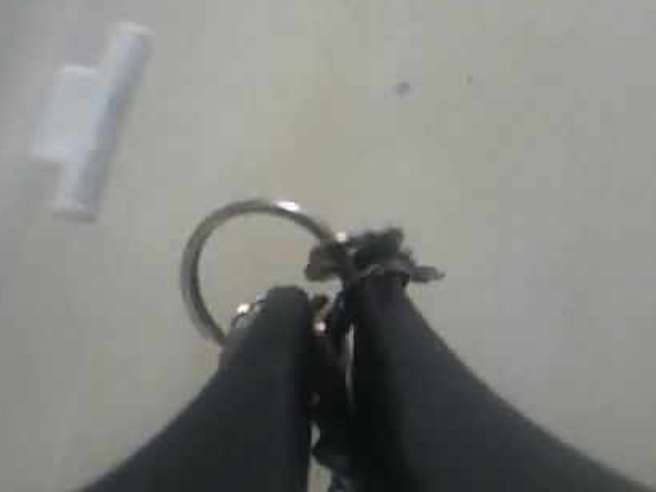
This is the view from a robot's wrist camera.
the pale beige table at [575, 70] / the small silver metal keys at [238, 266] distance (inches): 3.9
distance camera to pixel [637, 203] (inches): 6.7
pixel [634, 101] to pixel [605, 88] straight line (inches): 0.3
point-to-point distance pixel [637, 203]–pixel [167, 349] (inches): 4.9
